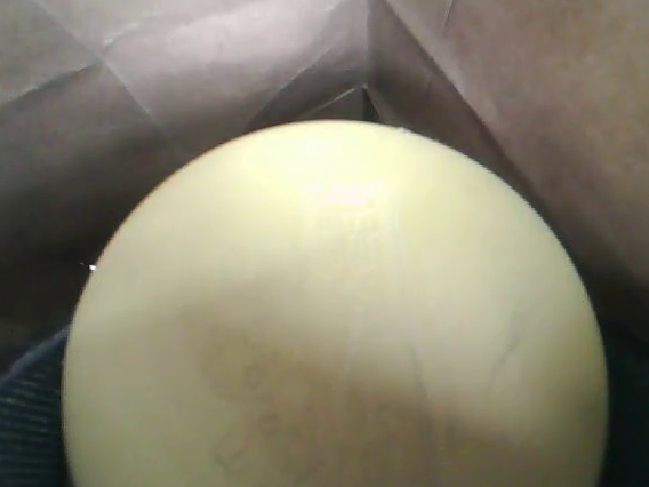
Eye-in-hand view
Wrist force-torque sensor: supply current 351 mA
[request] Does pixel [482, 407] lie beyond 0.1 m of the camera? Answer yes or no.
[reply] no
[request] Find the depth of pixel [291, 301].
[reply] Depth: 0.080 m.
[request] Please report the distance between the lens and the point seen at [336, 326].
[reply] I'd estimate 0.079 m.
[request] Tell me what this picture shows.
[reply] A pale yellow, smooth, rounded object fills much of the view, with creased brownish-grey material behind it and dark ribbed material at the lower edges.
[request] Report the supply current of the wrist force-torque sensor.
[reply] 351 mA
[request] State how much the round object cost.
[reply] I can't tell its price from the photo.
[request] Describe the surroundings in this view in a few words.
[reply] Creased, brownish-grey paper-like material
